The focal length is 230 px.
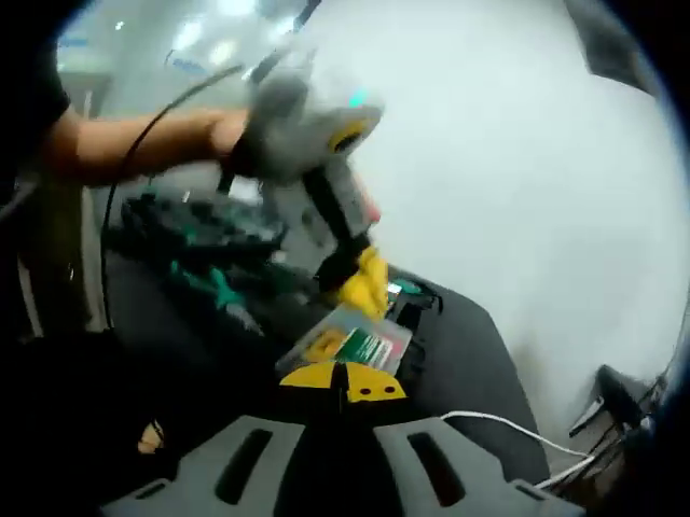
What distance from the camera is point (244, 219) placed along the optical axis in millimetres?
497

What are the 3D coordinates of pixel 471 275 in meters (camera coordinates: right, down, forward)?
(0.393, 0.052, 0.615)

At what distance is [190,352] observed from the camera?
0.119 metres

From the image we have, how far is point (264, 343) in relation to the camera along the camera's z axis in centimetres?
16.1

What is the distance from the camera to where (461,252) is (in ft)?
2.042

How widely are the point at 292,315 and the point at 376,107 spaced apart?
7.42 inches

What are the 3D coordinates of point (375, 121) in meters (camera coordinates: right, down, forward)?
(0.021, -0.085, 0.122)

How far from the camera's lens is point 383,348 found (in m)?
0.173

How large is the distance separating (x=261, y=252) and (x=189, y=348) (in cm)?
22.5

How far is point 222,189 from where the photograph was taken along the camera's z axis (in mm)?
1042

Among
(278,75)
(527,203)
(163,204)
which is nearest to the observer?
(278,75)

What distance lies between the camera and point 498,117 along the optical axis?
19.52 inches

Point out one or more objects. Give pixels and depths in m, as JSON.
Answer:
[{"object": "case", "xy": [350, 347], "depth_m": 0.166}]

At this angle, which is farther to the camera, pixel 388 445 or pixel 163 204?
pixel 163 204

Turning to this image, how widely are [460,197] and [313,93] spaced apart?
0.639 meters

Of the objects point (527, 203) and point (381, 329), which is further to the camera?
point (527, 203)

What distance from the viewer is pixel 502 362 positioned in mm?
264

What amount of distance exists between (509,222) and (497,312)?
282mm
